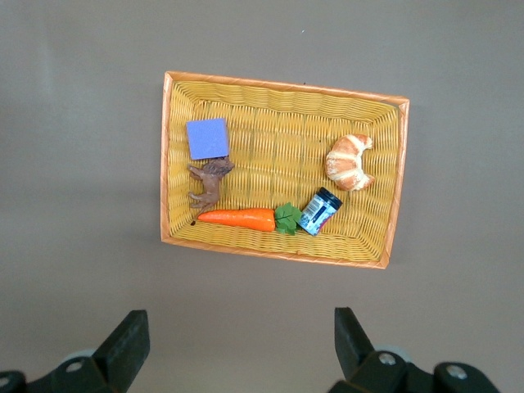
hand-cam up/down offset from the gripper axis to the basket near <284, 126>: Up 139 millimetres.
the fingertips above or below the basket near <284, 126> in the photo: Below.
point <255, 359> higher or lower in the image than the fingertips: Lower.
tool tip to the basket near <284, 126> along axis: 417 millimetres.
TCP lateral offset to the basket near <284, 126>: Right 52 millimetres.
